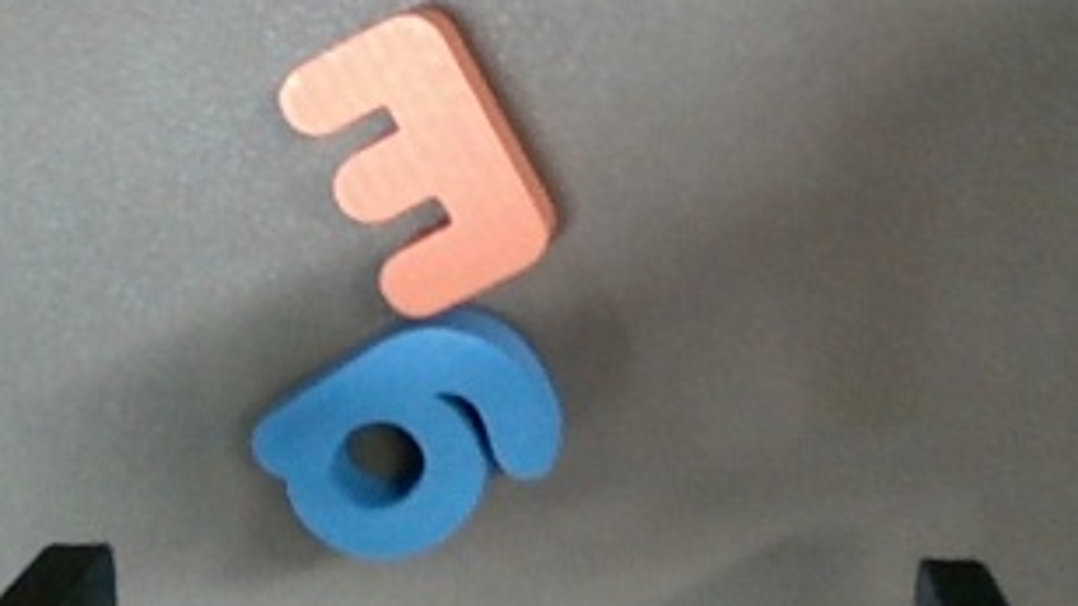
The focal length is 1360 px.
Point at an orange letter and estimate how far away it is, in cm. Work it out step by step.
Pixel: (456, 155)
Edge pixels: (354, 39), (489, 285)
Size in pixels = √((489 − 354)² + (285 − 39)²) = 281 px
Real size ≈ 3.1 cm
Distance from the camera = focal length × real size ÷ size in pixels = 1360 × 3.1 ÷ 281 = 15.0 cm
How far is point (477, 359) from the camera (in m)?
0.153
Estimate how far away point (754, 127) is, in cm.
15.3
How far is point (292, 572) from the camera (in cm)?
16.8
